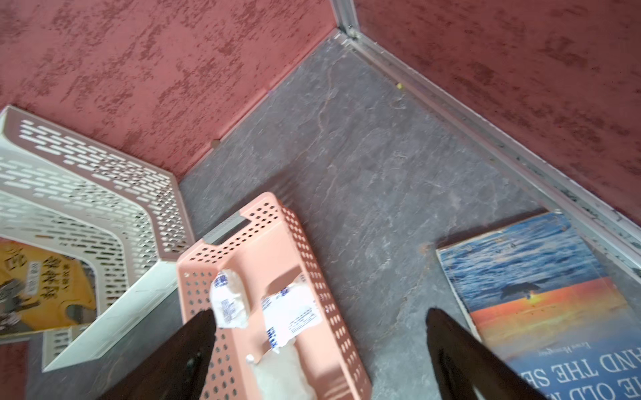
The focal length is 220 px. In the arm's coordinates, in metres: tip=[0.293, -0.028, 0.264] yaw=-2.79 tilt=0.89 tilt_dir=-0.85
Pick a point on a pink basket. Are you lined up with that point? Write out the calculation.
Pink basket: at (263, 214)
Where the gripper would land if it went straight down: (390, 296)
Gap right in the image ≈ -0.188 m
Gap up in the image ≈ 0.115 m
Image right, in the arm's axes = (cos(yaw), sin(yaw)) = (cos(-2.79), sin(-2.79)) = (-0.939, -0.344)
Image up, in the arm's axes = (-sin(yaw), cos(yaw)) = (0.344, -0.939)
Move = gap right × image right + gap up × image up = -0.188 × (-0.939, -0.344) + 0.115 × (0.344, -0.939) = (0.216, -0.043) m
Goal = tip + move = (0.293, -0.028) + (0.216, -0.043) = (0.509, -0.071) m
Length of the move = √(0.216² + (-0.043)²) = 0.220 m
Lined up (within 0.02 m)? 0.220 ≥ 0.02, so no
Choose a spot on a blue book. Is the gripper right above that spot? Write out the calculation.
Blue book: at (541, 276)
Where the gripper would land if it went straight down: (390, 296)
Gap right in the image ≈ 0.166 m
Gap up in the image ≈ 0.024 m
Image right, in the arm's axes = (cos(yaw), sin(yaw)) = (cos(-2.79), sin(-2.79)) = (-0.939, -0.344)
Image up, in the arm's axes = (-sin(yaw), cos(yaw)) = (0.344, -0.939)
Move = gap right × image right + gap up × image up = 0.166 × (-0.939, -0.344) + 0.024 × (0.344, -0.939) = (-0.148, -0.080) m
Goal = tip + move = (0.293, -0.028) + (-0.148, -0.080) = (0.145, -0.108) m
Length of the move = √((-0.148)² + (-0.080)²) = 0.168 m
Lined up (within 0.02 m)? 0.168 ≥ 0.02, so no
